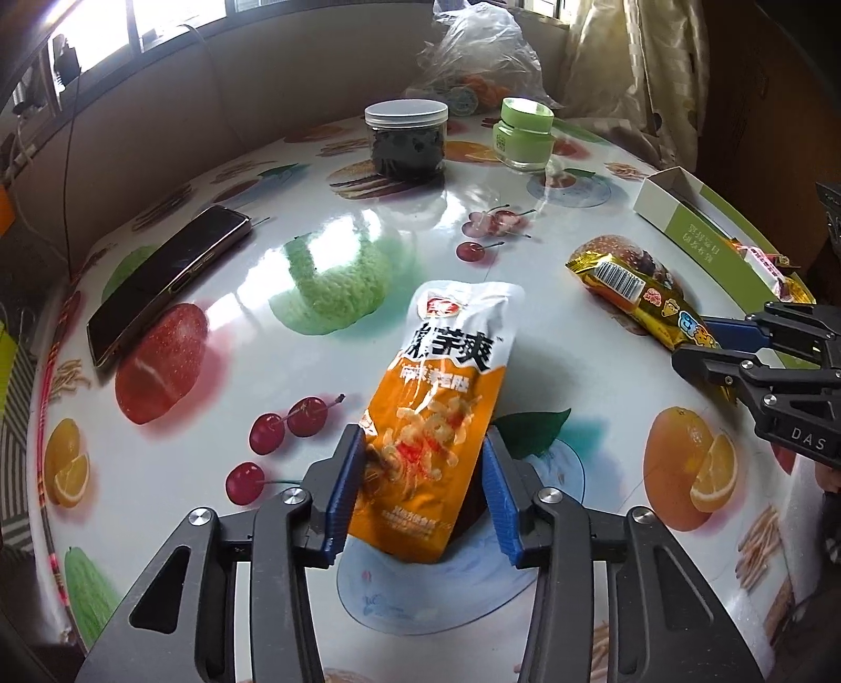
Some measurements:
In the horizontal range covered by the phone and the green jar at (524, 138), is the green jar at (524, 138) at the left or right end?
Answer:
Right.
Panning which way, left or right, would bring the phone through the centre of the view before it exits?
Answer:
Left.
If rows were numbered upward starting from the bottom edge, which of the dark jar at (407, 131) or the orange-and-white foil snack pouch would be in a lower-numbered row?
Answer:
The orange-and-white foil snack pouch.
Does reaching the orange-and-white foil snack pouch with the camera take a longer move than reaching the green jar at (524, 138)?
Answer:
No.
